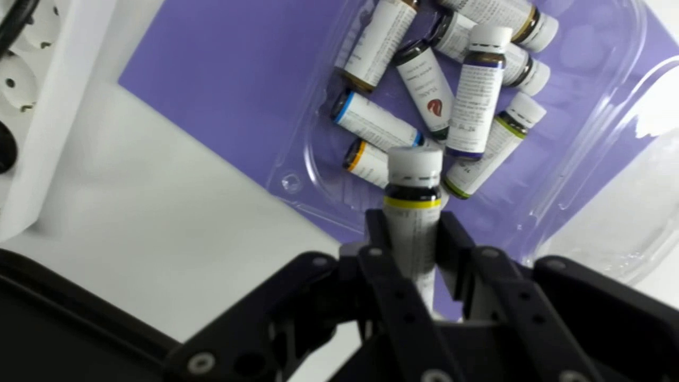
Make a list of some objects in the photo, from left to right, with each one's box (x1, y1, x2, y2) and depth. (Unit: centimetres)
purple sheet: [119, 0, 679, 259]; 26.7 cm
clear plastic container: [267, 0, 674, 264]; 27.4 cm
clear plastic container: [524, 58, 679, 283]; 31.3 cm

